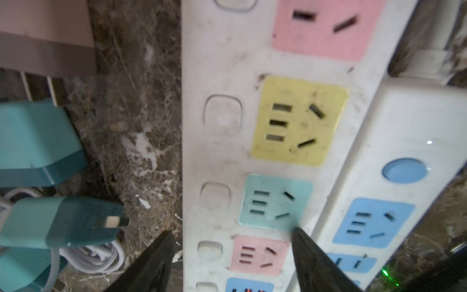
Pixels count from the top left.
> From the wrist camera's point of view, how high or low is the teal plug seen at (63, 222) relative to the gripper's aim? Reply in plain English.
A correction of 0.5 cm up.
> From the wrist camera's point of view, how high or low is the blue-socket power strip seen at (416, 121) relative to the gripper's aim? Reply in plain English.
A correction of 6.4 cm up.
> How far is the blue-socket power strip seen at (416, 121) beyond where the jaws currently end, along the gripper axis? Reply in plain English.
Looks like 0.5 cm.
